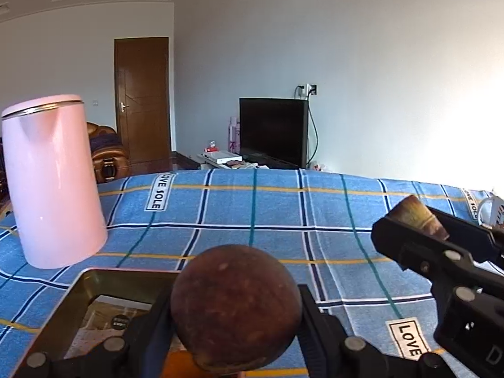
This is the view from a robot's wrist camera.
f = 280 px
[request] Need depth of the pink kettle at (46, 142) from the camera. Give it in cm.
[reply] I'd estimate 25.2 centimeters.
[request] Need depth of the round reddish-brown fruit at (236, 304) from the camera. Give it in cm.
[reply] I'd estimate 8.2 centimeters.
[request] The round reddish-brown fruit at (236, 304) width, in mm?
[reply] About 44 millimeters.
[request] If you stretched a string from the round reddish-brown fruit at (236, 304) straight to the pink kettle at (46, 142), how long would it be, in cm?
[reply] That's roughly 29.9 centimeters.
